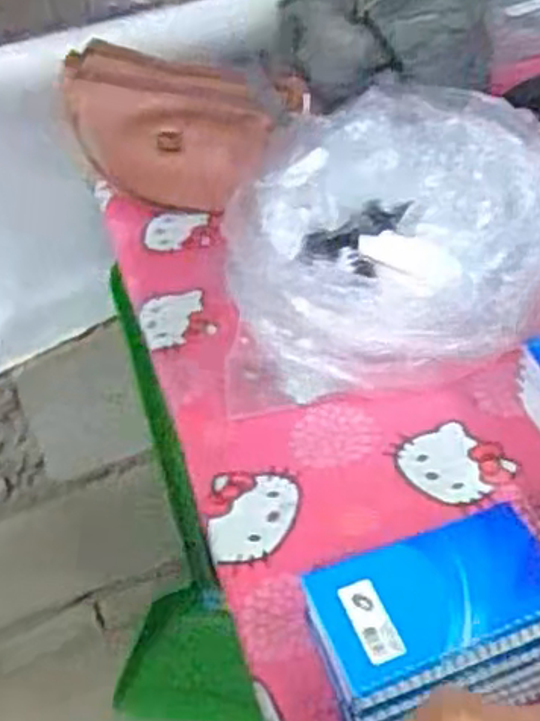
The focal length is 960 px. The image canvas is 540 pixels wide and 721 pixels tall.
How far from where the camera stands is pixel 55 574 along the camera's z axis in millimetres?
1290

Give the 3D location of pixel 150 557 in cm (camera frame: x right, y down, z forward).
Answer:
(-15.6, 26.2, 129.3)

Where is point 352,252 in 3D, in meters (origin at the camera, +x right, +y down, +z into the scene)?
(0.066, -0.085, 0.751)

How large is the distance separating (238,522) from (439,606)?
193mm

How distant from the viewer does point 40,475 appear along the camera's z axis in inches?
48.54

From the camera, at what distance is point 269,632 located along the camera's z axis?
0.59 meters

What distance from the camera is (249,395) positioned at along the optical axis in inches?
29.47

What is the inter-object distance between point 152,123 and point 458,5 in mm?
318

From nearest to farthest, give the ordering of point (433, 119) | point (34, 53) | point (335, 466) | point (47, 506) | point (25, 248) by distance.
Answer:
point (335, 466) → point (433, 119) → point (34, 53) → point (25, 248) → point (47, 506)

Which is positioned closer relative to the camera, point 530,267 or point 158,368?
point 530,267

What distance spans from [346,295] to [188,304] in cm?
19.8

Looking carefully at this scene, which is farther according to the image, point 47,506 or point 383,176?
point 47,506

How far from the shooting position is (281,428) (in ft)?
2.34

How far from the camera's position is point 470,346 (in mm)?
689

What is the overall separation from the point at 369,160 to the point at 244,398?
0.719 ft

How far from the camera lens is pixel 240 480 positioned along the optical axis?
684mm

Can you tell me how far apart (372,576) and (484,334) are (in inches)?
9.23

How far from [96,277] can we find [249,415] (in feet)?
1.45

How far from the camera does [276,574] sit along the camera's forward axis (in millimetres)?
624

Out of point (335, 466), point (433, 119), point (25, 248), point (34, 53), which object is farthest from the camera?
point (25, 248)

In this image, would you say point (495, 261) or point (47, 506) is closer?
point (495, 261)

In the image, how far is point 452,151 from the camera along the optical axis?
2.430ft

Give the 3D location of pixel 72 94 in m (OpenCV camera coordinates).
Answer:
(-0.178, -0.242, 0.893)
